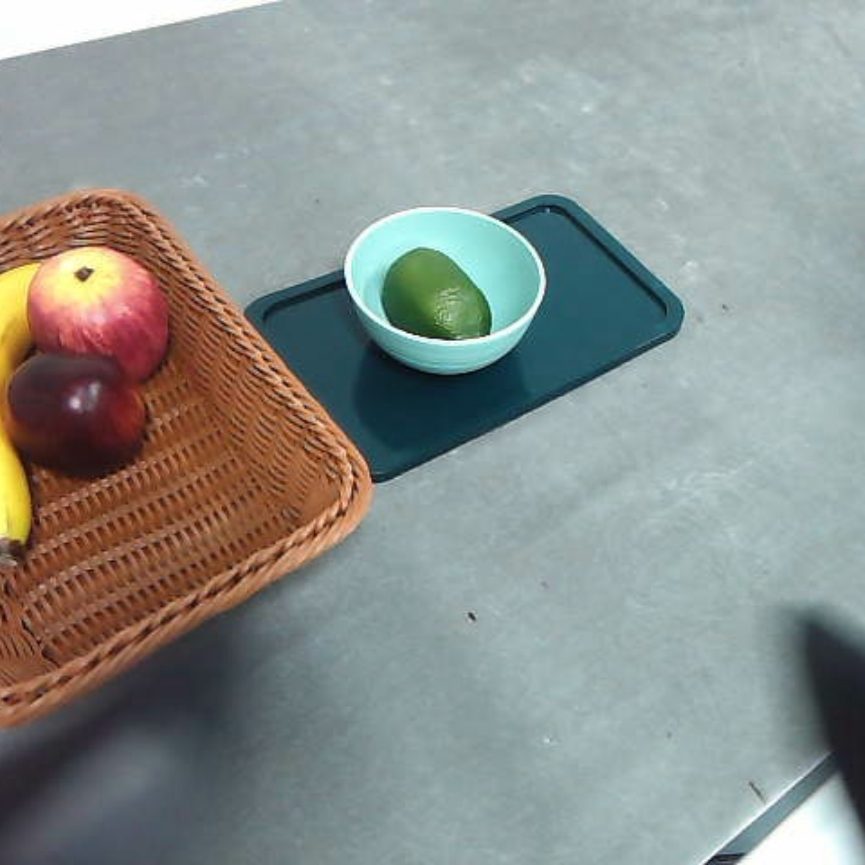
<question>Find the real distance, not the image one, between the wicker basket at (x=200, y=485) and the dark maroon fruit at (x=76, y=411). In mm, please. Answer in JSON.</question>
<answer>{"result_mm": 73}</answer>
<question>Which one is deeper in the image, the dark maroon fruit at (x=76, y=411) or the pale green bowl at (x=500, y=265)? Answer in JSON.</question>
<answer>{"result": "pale green bowl"}</answer>
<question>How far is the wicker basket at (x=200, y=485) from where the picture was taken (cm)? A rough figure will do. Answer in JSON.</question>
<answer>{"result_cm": 45}</answer>
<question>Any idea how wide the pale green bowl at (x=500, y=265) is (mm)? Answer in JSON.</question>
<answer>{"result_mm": 121}</answer>
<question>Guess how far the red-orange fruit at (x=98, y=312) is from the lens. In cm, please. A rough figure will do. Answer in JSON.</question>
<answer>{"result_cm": 43}</answer>
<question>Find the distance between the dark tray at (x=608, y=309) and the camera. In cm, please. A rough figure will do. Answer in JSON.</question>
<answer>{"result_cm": 57}</answer>
